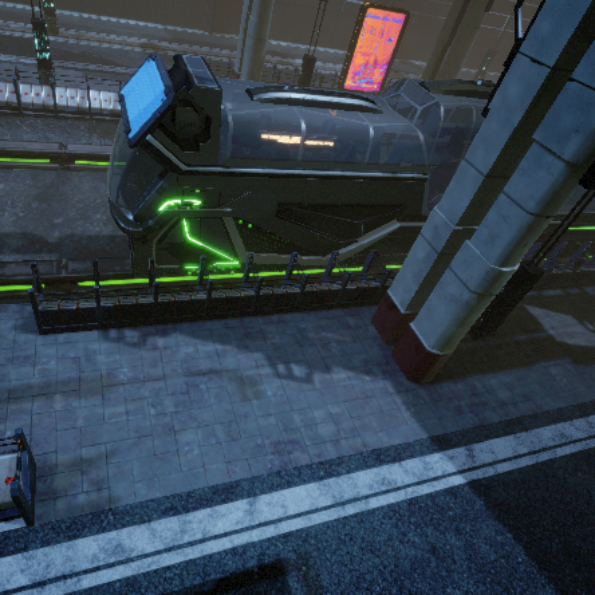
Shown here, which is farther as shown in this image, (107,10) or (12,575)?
(107,10)

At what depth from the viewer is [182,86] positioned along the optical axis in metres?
8.55

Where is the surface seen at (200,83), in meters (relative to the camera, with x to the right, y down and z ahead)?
(-1.94, -4.19, 8.46)

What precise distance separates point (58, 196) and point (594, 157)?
14.6m

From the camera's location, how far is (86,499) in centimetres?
680

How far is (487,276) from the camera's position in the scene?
833cm

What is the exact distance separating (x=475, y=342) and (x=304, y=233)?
5.61m

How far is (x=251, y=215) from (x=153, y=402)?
4880 millimetres

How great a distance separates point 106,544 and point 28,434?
97.5 inches

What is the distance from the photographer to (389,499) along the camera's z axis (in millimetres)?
8244

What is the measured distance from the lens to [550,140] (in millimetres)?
7051

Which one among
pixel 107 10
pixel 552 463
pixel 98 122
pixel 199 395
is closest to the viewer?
pixel 199 395

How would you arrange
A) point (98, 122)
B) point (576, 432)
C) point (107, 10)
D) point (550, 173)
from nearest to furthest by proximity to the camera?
point (550, 173) < point (576, 432) < point (98, 122) < point (107, 10)

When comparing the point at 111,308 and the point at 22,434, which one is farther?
the point at 111,308

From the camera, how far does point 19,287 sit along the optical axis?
10.7 m

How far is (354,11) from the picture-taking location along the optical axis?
103ft

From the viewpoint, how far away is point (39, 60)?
53.5 feet

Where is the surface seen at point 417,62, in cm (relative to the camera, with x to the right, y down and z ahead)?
(938, -1866, 3577)

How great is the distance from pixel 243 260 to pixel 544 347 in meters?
8.99

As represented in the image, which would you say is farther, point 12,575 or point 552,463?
point 552,463

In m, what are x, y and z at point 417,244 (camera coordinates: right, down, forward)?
(2.64, -1.16, 9.89)

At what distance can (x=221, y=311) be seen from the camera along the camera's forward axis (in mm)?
10367

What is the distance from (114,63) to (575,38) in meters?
20.9
